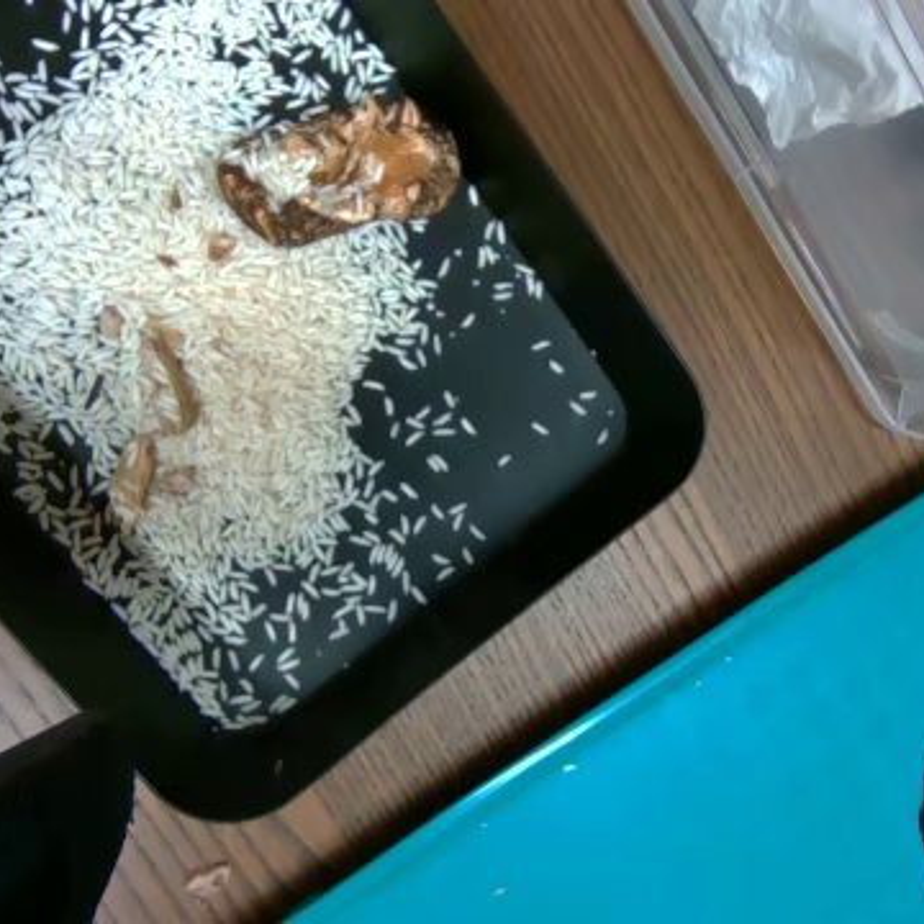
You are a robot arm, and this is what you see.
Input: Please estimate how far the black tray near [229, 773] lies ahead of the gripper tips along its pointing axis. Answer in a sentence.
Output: To be level with the black tray, the gripper must still advance 10.6 cm.
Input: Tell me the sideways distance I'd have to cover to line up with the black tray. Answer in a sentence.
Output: Compared with the fingertips, the black tray sits off to the side by 8.8 cm to the left.
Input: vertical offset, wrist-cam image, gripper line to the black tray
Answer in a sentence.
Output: To bring the jaws onto the black tray vertically in the wrist view, the gripper should travel 11.5 cm down.
